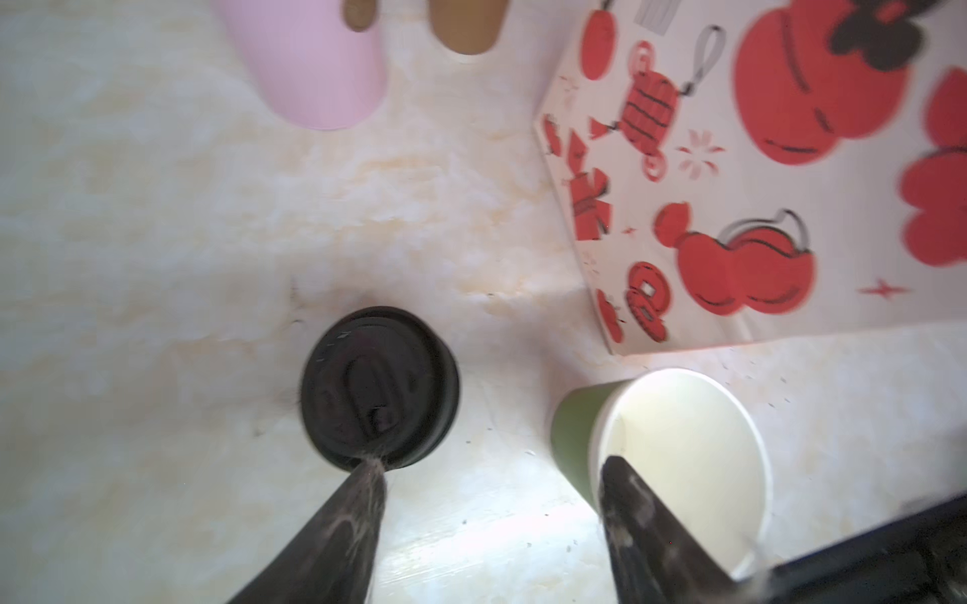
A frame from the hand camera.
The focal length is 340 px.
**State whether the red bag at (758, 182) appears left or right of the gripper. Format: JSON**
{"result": "right"}

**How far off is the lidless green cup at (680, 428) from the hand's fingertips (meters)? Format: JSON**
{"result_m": 0.16}

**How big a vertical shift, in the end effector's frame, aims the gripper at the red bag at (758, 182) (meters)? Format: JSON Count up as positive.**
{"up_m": 0.06}

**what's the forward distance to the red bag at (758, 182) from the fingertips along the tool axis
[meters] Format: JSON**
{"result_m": 0.08}

